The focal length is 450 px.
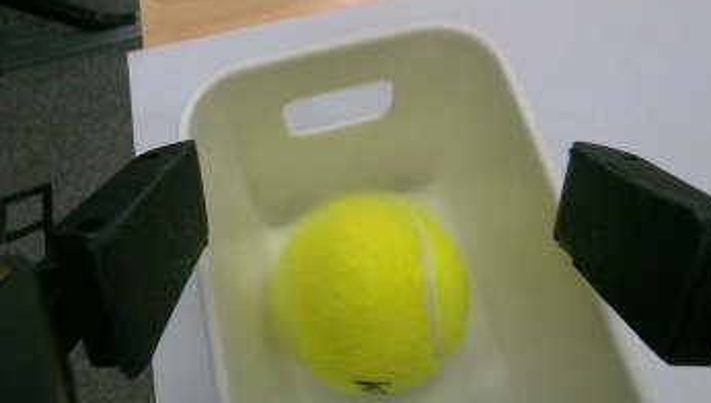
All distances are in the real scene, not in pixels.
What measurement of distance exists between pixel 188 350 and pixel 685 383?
0.22 metres

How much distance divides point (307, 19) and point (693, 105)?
0.22 metres

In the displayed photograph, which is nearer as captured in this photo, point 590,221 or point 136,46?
point 590,221

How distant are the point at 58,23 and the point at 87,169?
0.45 metres

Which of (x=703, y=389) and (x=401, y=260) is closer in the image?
(x=401, y=260)

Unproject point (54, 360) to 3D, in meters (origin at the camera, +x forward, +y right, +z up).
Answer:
(0.052, -0.035, -0.019)

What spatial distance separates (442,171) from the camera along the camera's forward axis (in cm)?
19.9

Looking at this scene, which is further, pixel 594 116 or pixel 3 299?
pixel 594 116

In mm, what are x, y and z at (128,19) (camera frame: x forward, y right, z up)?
(1141, -583, 467)

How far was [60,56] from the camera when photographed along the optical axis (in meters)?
1.12

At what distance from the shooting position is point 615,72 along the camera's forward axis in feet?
0.81

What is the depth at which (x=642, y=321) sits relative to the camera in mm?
79

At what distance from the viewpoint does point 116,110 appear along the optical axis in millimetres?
1062

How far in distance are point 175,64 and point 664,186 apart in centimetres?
25.6

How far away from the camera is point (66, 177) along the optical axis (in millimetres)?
1000

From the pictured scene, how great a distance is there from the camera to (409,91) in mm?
163

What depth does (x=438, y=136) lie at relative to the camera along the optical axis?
0.18 m

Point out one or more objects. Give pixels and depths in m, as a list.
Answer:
- white bin [350,46]: 0.145 m
- yellow tennis ball [370,292]: 0.142 m
